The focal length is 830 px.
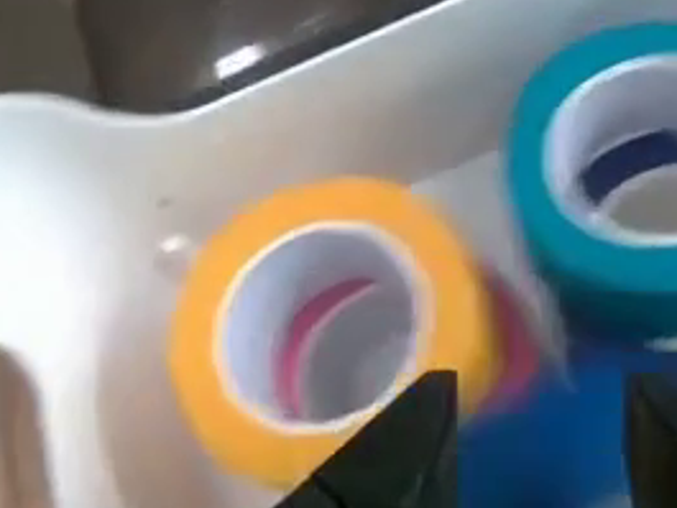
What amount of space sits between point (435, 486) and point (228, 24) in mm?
216

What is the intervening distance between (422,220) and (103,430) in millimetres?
84

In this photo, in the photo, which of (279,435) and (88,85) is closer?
(279,435)

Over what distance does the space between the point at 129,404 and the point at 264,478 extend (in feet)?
0.193

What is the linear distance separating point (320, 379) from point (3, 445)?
5.9 cm

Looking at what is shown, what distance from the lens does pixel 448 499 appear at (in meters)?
0.088

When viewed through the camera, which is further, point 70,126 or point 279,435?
point 70,126

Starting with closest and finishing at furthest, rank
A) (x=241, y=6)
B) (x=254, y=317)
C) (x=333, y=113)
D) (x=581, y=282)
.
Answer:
(x=581, y=282) < (x=254, y=317) < (x=333, y=113) < (x=241, y=6)

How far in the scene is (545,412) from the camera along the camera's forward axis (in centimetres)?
14.2

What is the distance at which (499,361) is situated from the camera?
0.150 metres

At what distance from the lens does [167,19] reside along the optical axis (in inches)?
10.97

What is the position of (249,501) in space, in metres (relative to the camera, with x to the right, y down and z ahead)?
(-0.020, 0.058, 0.199)

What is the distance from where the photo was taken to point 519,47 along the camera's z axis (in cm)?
18.9

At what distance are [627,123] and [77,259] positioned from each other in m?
0.123

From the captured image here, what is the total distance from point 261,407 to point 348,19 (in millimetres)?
142

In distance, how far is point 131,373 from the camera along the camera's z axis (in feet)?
0.664

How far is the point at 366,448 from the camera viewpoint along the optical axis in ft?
0.267

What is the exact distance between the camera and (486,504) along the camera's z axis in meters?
0.137

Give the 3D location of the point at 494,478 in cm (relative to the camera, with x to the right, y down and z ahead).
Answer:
(2.7, 3.8, 13.8)

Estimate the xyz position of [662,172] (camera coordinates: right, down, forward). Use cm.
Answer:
(7.0, -1.8, 16.9)

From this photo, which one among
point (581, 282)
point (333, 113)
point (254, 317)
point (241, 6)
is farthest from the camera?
point (241, 6)

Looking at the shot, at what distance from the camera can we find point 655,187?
0.556 ft

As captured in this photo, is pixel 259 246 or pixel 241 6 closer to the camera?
pixel 259 246
